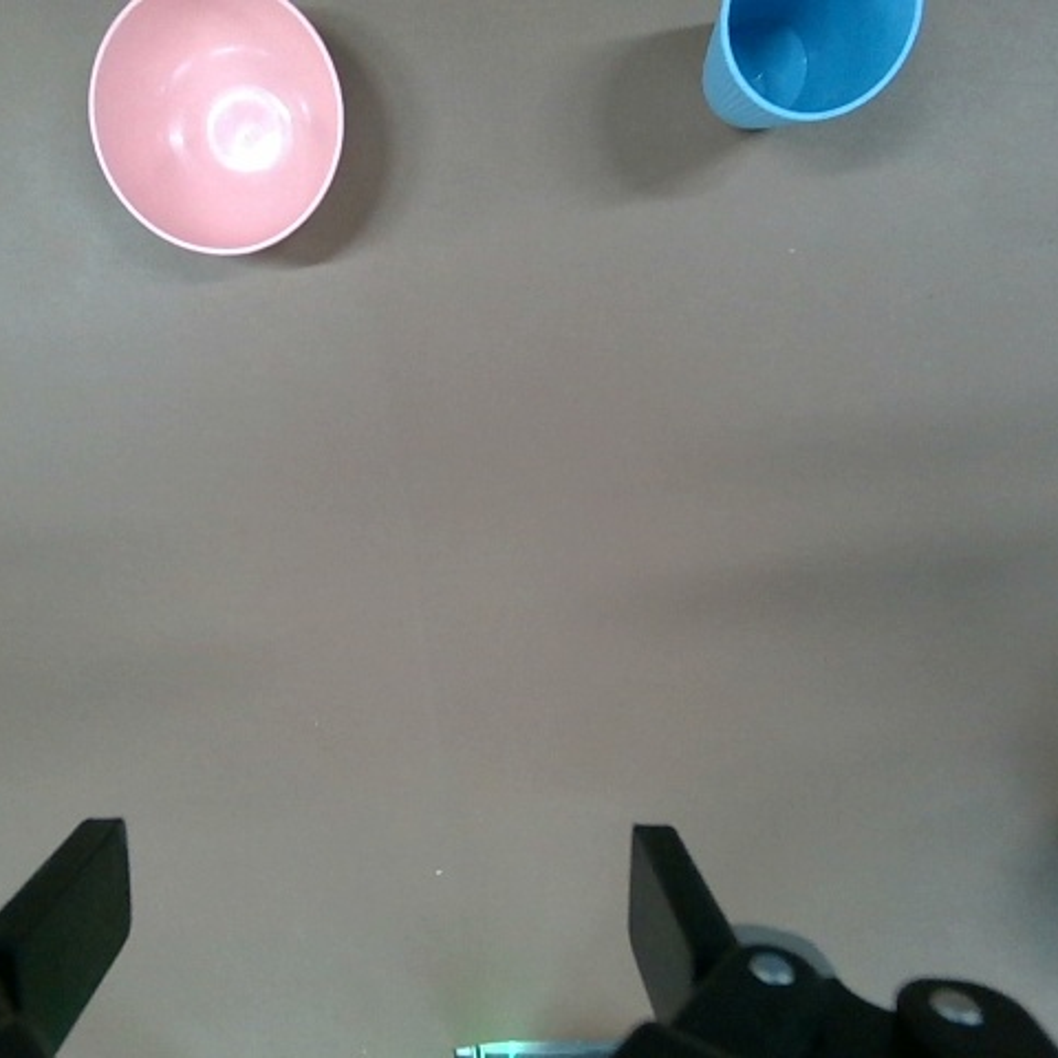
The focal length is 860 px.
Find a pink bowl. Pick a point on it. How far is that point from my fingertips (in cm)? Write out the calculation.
Where the fingertips would meet: pixel (388, 843), depth: about 16.4 cm
Pink bowl: pixel (214, 93), depth: about 47.3 cm
Forward = object depth - fingertip depth = 47.3 - 16.4 = 30.9 cm
Right of the fingertips: about -11.7 cm
Down from the fingertips: about -30.5 cm
Total distance = sqrt(forward^2 + right^2 + down^2) = sqrt(30.9^2 + (-11.7)^2 + (-30.5)^2) = 45.0 cm
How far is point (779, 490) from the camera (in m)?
0.521
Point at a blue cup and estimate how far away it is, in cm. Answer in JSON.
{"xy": [787, 60], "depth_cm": 45.6}
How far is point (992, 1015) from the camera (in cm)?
9.3
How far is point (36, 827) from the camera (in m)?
0.638
